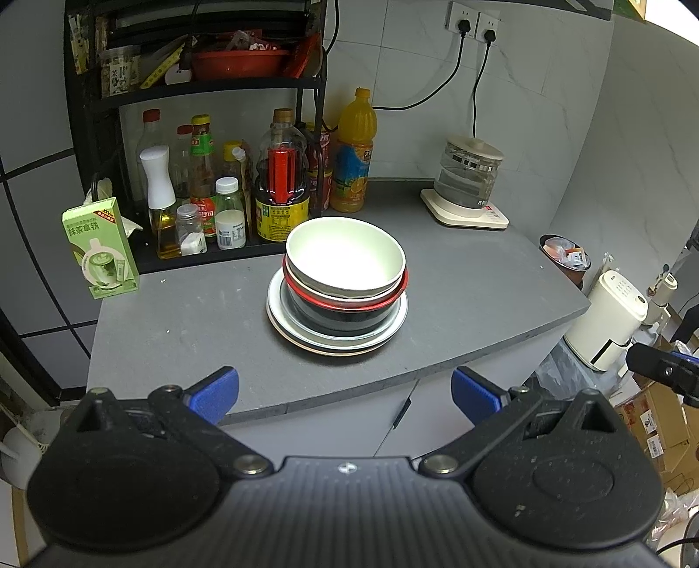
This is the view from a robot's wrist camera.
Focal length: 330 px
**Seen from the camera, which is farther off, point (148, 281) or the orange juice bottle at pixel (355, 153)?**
The orange juice bottle at pixel (355, 153)

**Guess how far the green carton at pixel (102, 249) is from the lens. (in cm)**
Around 39.6 centimeters

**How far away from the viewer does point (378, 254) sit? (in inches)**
Around 15.7 inches

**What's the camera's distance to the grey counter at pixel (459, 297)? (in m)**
Around 0.557 meters

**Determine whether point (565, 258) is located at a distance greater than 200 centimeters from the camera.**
No

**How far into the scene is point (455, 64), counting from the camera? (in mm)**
Around 617 millimeters

